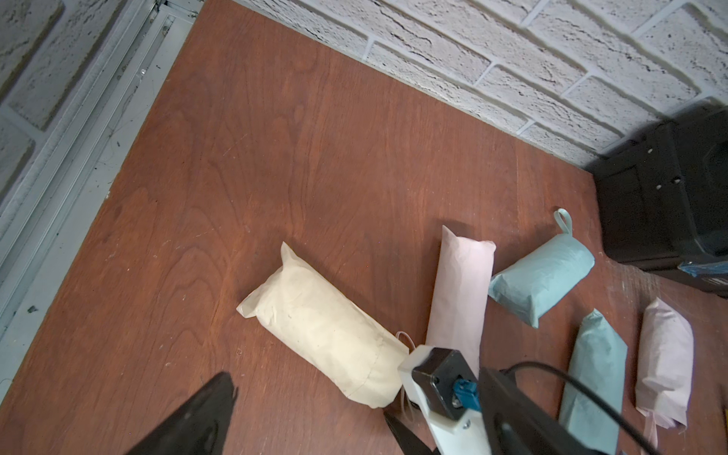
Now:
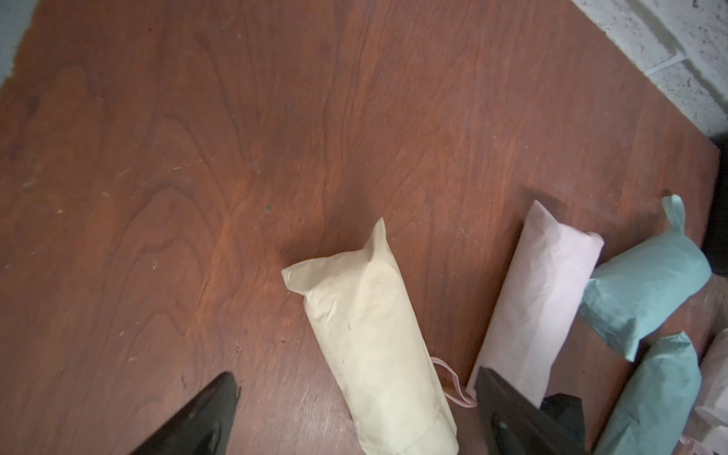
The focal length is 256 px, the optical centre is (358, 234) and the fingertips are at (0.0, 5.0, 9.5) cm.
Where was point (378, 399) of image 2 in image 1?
[331, 352]
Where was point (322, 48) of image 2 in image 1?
[284, 155]
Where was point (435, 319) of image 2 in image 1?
[386, 319]
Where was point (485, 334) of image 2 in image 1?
[427, 328]
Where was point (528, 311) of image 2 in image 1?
[448, 300]
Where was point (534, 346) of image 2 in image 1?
[456, 325]
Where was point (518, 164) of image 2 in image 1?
[429, 204]
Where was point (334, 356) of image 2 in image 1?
[292, 341]
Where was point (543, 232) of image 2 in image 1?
[449, 245]
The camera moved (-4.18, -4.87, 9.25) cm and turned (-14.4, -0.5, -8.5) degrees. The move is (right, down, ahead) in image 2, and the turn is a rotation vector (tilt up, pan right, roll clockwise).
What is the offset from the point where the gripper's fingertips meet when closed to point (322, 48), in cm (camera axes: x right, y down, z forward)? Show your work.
In image 1: (284, 155)
Lens distortion: small
Without the rotation = (284, 155) rotated by (14.4, 0.5, 8.5) degrees = (296, 65)
Shift in x = 296 - 322 = -26 px
Pixels from centre = 296 - 358 = -62 px
Depth = (focal length * move right - pixels from centre * move ahead) / shift = (256 * (-4.18) - (-62) * 9.25) / (-26) = (-1070.08 - (-573.5)) / (-26) = -496.58 / (-26) = 19.1 cm
Right of the camera: about -2.7 cm
Down from the camera: about -13.0 cm
From the fingertips = (right, down, depth) - fingertips = (-2.7, -13.0, 19.1) - (0.0, 5.0, 9.5) = (-2.7, -18.0, 9.6) cm
Between the fingers? no
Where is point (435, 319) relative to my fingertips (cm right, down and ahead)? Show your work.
In image 1: (386, 319)
Lens distortion: small
Without the rotation = (386, 319) rotated by (14.4, 0.5, 8.5) degrees = (379, 255)
Shift in y = 255 - 319 = -64 px
Pixels from centre = 255 - 234 = 21 px
Depth = (focal length * move down - pixels from centre * move ahead) / shift = (256 * (-4.87) - 21 * 9.25) / (-64) = (-1246.72 - 194.25) / (-64) = -1440.97 / (-64) = 22.5 cm
Right of the camera: about 6.8 cm
Down from the camera: about 7.0 cm
From the fingertips = (right, down, depth) - fingertips = (6.8, 7.0, 22.5) - (0.0, 5.0, 9.5) = (6.8, 2.0, 13.0) cm
Between the fingers? no
